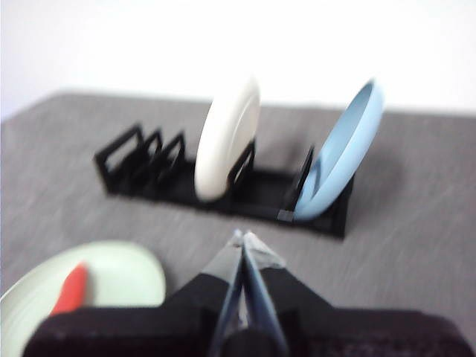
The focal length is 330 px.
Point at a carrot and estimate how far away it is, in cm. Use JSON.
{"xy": [71, 290], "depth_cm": 39.9}
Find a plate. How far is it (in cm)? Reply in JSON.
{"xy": [111, 279], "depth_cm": 43.6}
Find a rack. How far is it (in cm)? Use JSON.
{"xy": [256, 197], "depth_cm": 53.3}
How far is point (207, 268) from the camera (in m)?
0.100
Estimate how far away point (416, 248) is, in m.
0.431
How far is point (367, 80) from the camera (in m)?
0.731
